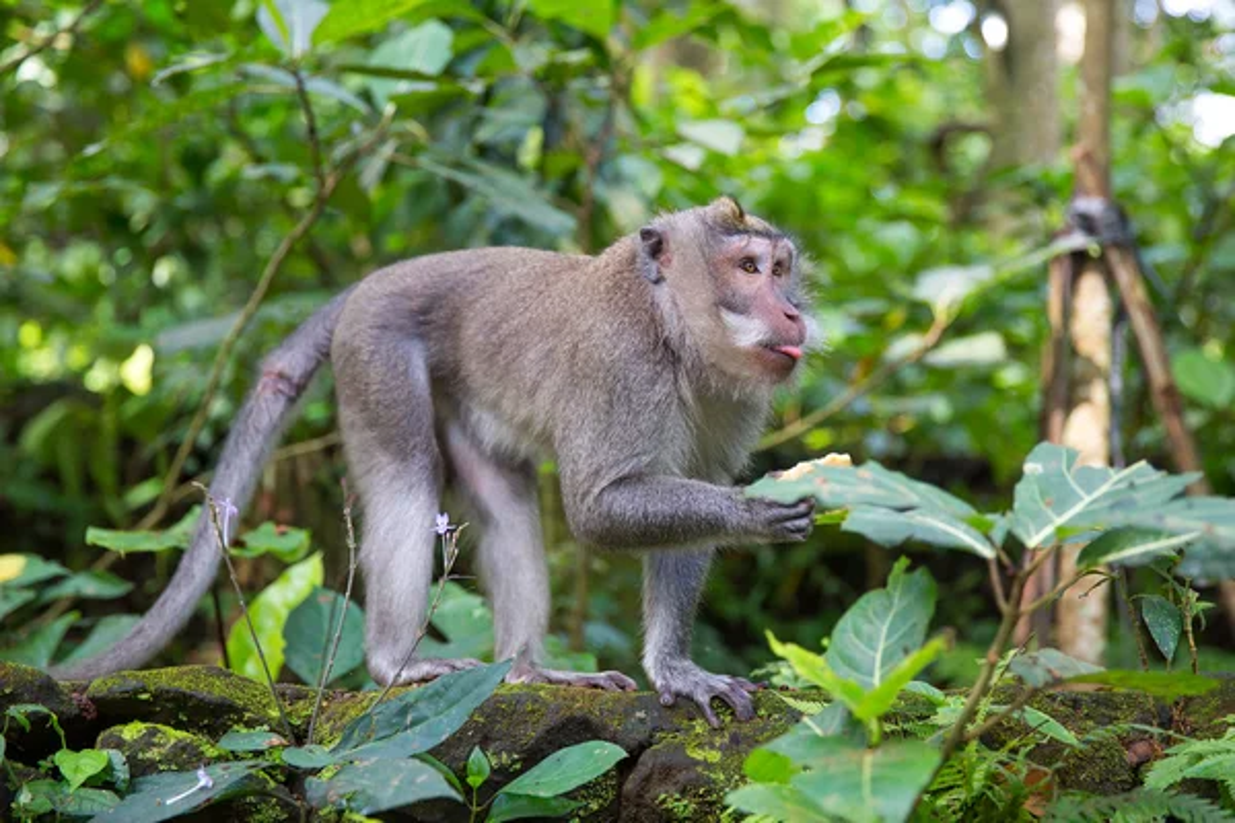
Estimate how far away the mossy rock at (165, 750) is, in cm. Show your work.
Opposite edges: (95, 743), (220, 760)
True size ≈ 30.7 cm
Apparent size = √((220 - 95)² + (760 - 743)²) = 126 px
Focal length ≈ 1260 px
Depth = focal length × true size / apparent size = 1260 × 30.7 / 126 = 307.0 cm
